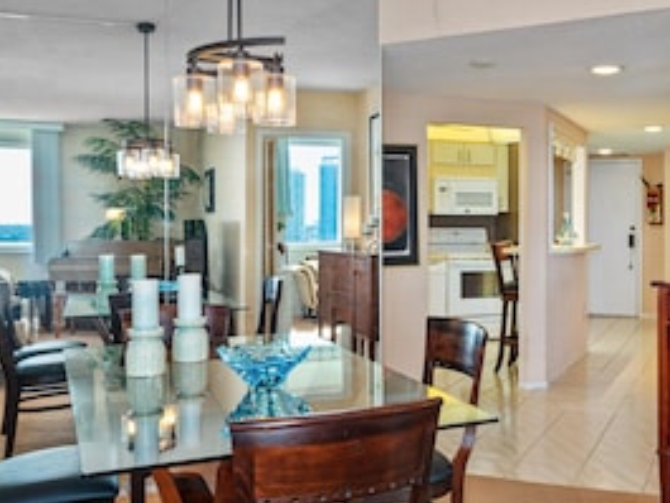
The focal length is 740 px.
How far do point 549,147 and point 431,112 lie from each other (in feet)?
3.49

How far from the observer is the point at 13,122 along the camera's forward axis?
12.4 ft

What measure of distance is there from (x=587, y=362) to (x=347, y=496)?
5611 mm

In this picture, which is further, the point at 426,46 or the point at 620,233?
the point at 620,233

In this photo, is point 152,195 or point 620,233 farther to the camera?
point 620,233

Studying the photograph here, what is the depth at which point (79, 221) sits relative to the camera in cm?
380

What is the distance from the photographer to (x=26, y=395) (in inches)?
144

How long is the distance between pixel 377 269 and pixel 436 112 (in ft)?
5.55

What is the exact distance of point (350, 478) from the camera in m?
1.46

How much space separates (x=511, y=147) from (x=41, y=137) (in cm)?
589

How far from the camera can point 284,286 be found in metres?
4.09

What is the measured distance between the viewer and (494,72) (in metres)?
4.54

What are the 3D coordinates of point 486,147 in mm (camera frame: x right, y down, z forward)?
(1798, -1214, 8430)

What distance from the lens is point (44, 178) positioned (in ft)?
12.3

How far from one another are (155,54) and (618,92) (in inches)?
126

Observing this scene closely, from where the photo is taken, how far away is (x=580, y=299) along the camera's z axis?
649cm

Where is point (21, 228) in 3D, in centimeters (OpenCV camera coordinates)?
(-145, -11, 375)

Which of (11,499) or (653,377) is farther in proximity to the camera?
(653,377)

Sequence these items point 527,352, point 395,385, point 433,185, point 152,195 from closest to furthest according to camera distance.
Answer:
point 395,385, point 152,195, point 527,352, point 433,185

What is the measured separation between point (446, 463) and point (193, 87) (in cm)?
160

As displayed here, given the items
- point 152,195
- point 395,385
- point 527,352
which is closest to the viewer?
point 395,385

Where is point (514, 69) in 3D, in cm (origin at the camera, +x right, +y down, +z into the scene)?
(113, -114, 448)

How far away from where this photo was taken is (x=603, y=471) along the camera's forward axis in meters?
3.73
